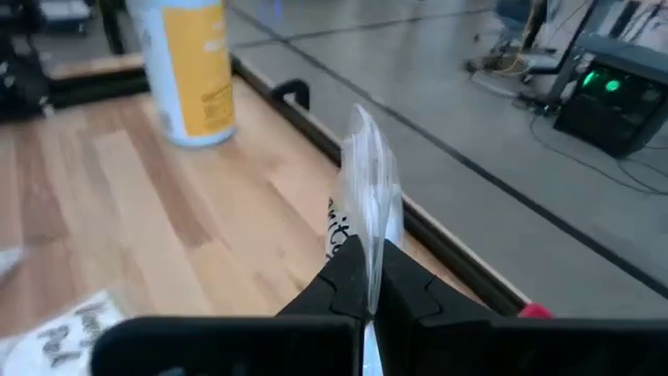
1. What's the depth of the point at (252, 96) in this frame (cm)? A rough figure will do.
around 62 centimetres
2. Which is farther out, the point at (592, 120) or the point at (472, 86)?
the point at (472, 86)
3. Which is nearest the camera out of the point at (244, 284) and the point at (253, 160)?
the point at (244, 284)
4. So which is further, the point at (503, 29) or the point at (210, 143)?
the point at (503, 29)
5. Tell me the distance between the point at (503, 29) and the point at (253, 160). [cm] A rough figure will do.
around 422 centimetres
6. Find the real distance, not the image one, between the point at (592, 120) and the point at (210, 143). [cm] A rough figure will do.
around 276 centimetres
